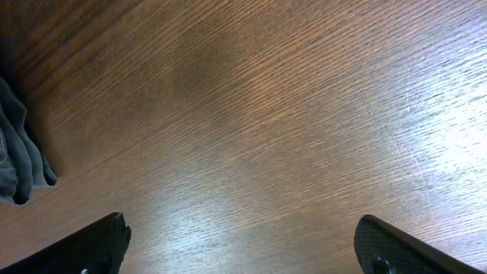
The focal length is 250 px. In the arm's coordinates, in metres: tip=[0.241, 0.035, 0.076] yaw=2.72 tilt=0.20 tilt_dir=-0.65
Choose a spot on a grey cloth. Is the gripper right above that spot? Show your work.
Grey cloth: pixel (24, 162)
Where the gripper would land: (266, 138)
Gap right in the picture ≈ -0.215 m
Gap up in the picture ≈ -0.036 m
Picture right, in the arm's axes = (cos(yaw), sin(yaw)) = (cos(2.72), sin(2.72)) = (-0.912, 0.409)
Picture up, in the arm's axes = (-sin(yaw), cos(yaw)) = (-0.409, -0.912)
Move = gap right · picture right + gap up · picture up = -0.215 · (-0.912, 0.409) + (-0.036) · (-0.409, -0.912) = (0.211, -0.055) m
Goal = tip + move = (0.241, 0.035) + (0.211, -0.055) = (0.452, -0.020) m
Distance to move = √(0.211² + (-0.055)²) = 0.218 m
Lined up (within 0.02 m)? 0.218 ≥ 0.02, so no
